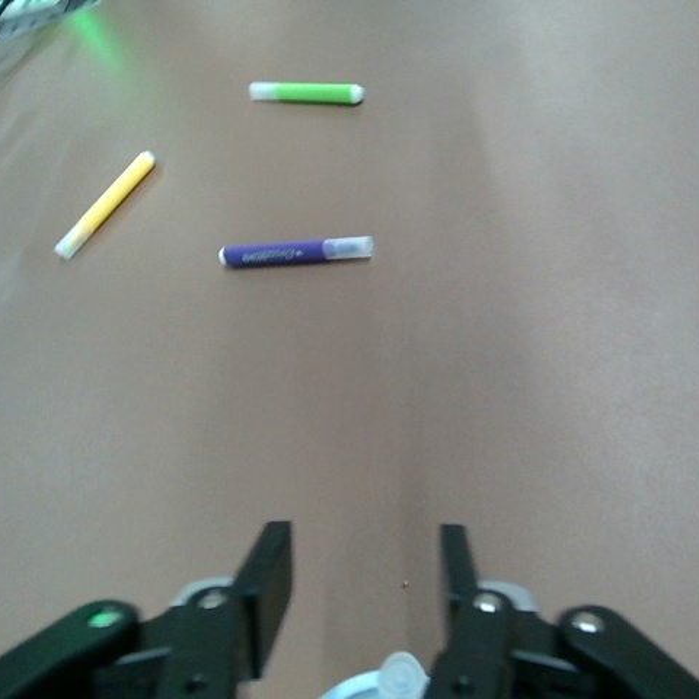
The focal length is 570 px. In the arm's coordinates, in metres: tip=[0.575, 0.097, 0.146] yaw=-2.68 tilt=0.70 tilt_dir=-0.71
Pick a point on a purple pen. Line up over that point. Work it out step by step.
Purple pen: at (332, 248)
Where the gripper would land: (474, 603)
Offset right in the picture: about -0.088 m
Offset up in the picture: about 0.248 m
Picture right, in the arm's axes = (cos(yaw), sin(yaw)) = (cos(-2.68), sin(-2.68)) = (-0.895, -0.445)
Picture up, in the arm's axes = (-sin(yaw), cos(yaw)) = (0.445, -0.895)
Move = offset right * picture right + offset up * picture up = -0.088 * (-0.895, -0.445) + 0.248 * (0.445, -0.895) = (0.189, -0.183) m
Target = tip + move = (0.575, 0.097) + (0.189, -0.183) = (0.764, -0.086) m
Distance to move = sqrt(0.189^2 + (-0.183)^2) = 0.263 m
Lined up to begin with (within 0.02 m)? 0.263 >= 0.02, so no
